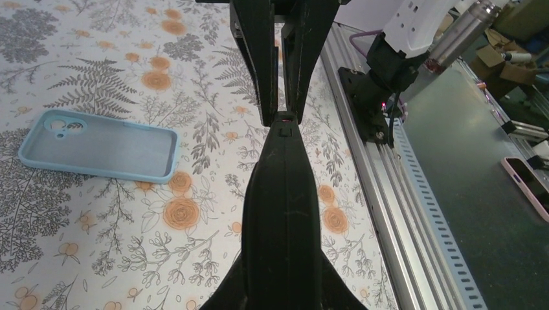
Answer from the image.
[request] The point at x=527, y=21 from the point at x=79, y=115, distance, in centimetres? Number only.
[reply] 451.1
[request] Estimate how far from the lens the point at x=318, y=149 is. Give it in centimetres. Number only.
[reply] 45.7
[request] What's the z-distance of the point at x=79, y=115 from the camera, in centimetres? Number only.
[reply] 33.1
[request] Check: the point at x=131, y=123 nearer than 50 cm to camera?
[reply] yes
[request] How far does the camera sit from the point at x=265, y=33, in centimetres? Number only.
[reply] 15.2
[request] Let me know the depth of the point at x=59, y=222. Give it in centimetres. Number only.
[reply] 26.9
